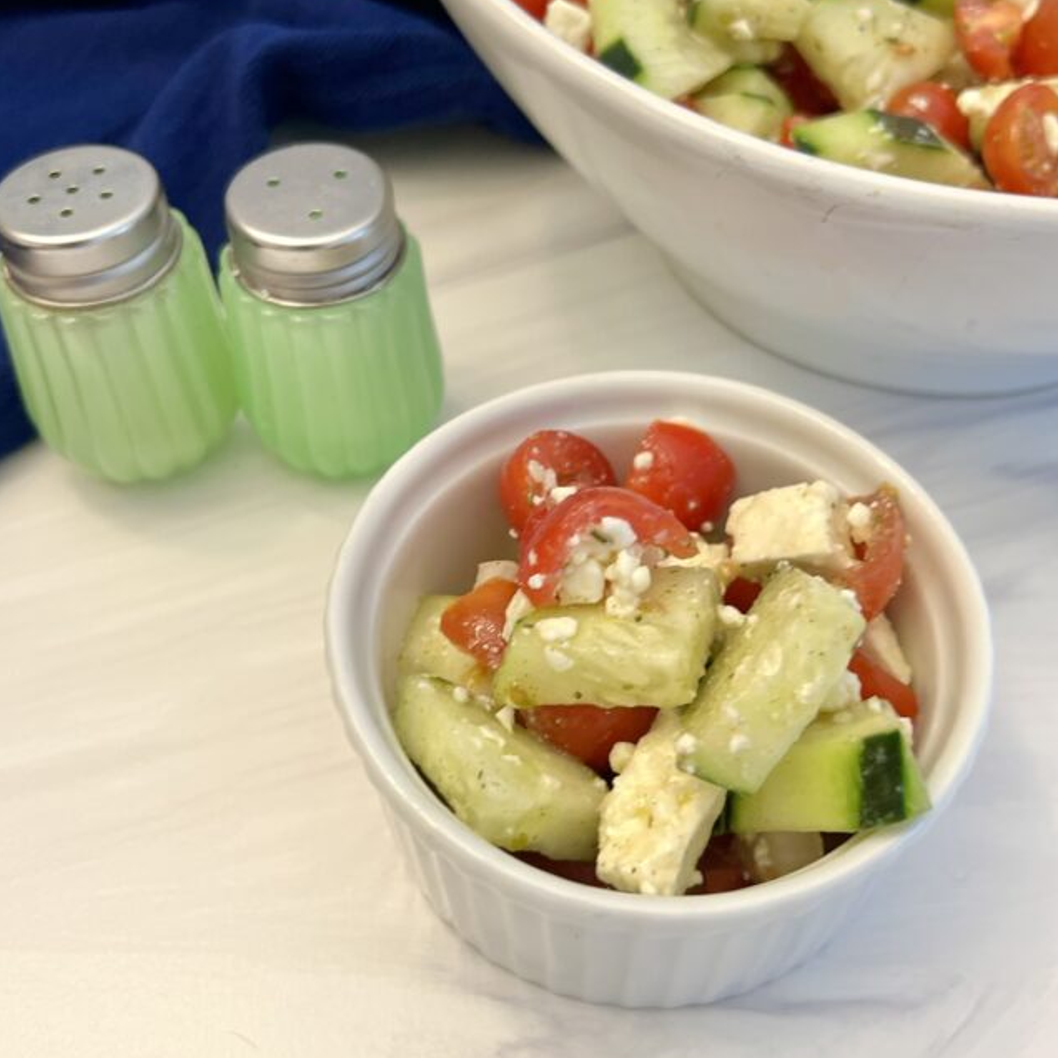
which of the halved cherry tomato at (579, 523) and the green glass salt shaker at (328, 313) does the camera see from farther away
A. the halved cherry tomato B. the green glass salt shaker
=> B.
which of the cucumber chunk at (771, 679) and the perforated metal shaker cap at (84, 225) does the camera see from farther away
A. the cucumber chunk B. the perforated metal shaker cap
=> B.
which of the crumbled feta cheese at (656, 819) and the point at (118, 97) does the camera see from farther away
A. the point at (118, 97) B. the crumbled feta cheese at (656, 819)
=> A.
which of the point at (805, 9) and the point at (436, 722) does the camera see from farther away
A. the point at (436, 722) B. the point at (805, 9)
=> B.
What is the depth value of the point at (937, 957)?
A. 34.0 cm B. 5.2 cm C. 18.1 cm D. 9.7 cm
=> A.
